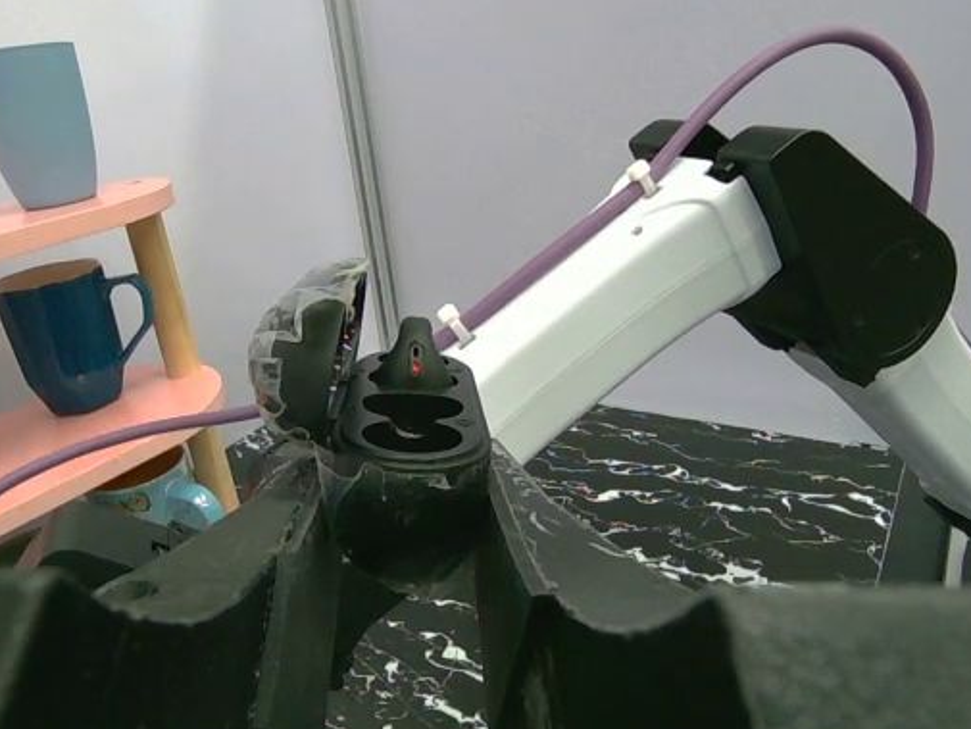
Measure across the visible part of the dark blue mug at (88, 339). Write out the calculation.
Real span ≈ 11.5 cm
Endpoints: (58, 262), (112, 398)
Span in pixels = sqrt((112 - 58)^2 + (398 - 262)^2) = 146 px
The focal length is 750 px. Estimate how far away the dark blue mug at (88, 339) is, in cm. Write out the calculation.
Depth = focal length * real span / span in pixels = 750 * 11.5 / 146 = 59.1 cm
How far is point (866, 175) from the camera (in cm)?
28.0
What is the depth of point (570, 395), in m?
0.293
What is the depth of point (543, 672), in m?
0.063
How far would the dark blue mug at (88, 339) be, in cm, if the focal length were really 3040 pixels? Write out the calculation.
Depth = focal length * real span / span in pixels = 3040 * 11.5 / 146 = 239.5 cm
